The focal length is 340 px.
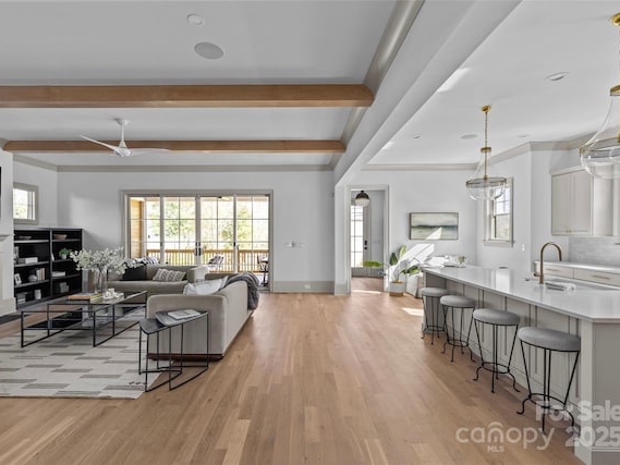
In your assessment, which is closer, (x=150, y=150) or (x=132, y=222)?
(x=150, y=150)

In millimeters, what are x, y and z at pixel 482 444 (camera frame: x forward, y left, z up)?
(2229, -1099, -1361)

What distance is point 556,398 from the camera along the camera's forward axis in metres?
2.61

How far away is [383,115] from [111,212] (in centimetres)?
677

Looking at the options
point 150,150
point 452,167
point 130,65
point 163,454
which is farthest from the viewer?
point 452,167

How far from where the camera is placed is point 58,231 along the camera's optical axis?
23.3 ft

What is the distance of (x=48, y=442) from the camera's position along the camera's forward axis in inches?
85.4

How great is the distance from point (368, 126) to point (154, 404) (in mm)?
3373

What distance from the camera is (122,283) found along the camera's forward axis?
5876 mm

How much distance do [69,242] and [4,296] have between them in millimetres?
1973

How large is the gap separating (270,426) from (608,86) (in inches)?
171

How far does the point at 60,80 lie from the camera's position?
3.38 metres

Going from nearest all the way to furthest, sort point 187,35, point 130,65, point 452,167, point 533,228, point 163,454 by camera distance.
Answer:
point 163,454 → point 187,35 → point 130,65 → point 533,228 → point 452,167

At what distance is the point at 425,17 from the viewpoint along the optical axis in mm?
2050

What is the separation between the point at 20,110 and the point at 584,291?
6435mm

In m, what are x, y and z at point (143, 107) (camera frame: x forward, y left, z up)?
(3.69, 1.83, 1.37)

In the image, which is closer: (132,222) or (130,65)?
(130,65)

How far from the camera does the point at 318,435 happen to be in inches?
90.0

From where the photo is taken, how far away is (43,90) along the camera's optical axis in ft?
11.4

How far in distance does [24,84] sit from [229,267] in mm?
5008

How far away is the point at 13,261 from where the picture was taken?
18.9 feet

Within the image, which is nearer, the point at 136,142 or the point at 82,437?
the point at 82,437

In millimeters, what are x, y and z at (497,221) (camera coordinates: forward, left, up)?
(6901, -3701, 216)
